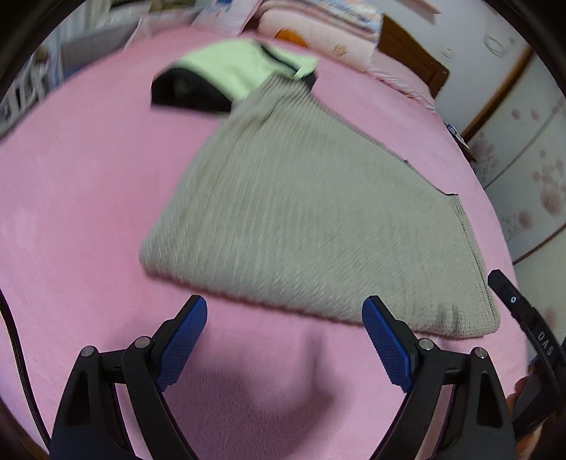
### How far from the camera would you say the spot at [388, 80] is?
97.4 centimeters

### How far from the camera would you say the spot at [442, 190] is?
43.2 centimeters

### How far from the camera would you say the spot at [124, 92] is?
26.5 centimeters

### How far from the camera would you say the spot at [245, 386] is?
13.1 centimeters

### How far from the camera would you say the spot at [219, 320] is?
15.2 centimeters

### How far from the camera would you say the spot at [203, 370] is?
12.8 centimeters

